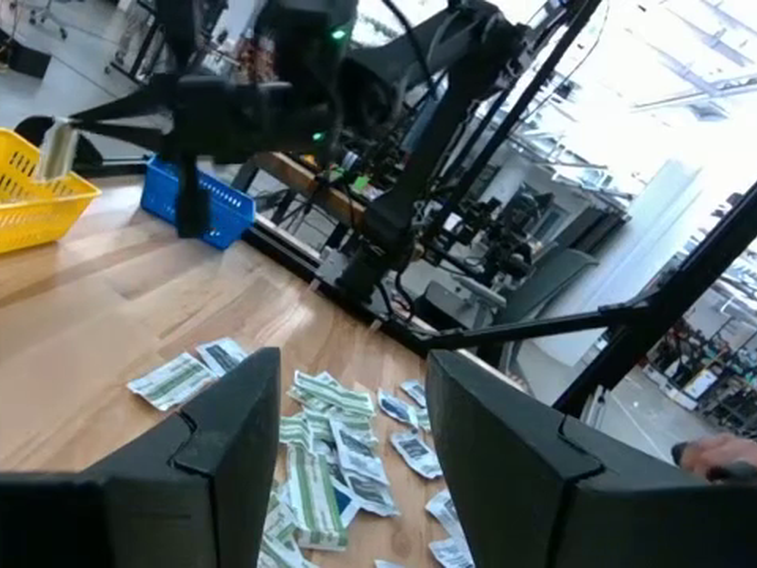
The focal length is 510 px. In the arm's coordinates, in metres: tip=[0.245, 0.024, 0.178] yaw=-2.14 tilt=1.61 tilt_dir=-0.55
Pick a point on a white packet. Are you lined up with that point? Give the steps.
White packet: at (418, 455)
Going straight down, the gripper lands: below the picture
Offset right in the picture ≈ 0.215 m
Offset up in the picture ≈ 0.328 m
Picture right, in the arm's axes = (cos(yaw), sin(yaw)) = (cos(-2.14), sin(-2.14)) = (-0.539, -0.842)
Picture up, in the arm's axes = (-sin(yaw), cos(yaw)) = (0.842, -0.539)
Move = offset right × picture right + offset up × picture up = 0.215 × (-0.539, -0.842) + 0.328 × (0.842, -0.539) = (0.160, -0.358) m
Target = tip + move = (0.245, 0.024) + (0.160, -0.358) = (0.405, -0.334) m
Length of the move = √(0.160² + (-0.358)²) = 0.392 m
Lined up (within 0.02 m)? 0.392 ≥ 0.02, so no
